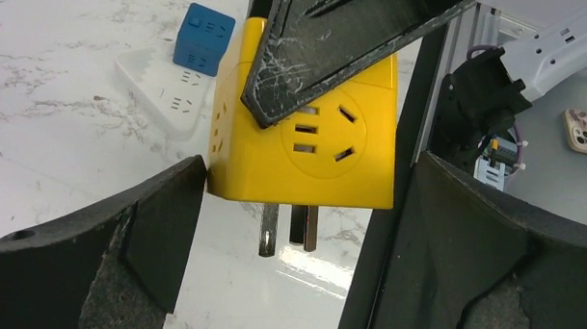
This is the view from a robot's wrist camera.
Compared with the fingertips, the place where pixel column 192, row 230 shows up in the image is lower.
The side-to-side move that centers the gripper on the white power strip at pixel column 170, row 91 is 0.176 meters left.
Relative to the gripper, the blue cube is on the left.
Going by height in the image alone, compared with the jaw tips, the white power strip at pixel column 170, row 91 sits higher.
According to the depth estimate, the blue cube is 0.458 meters from the camera.
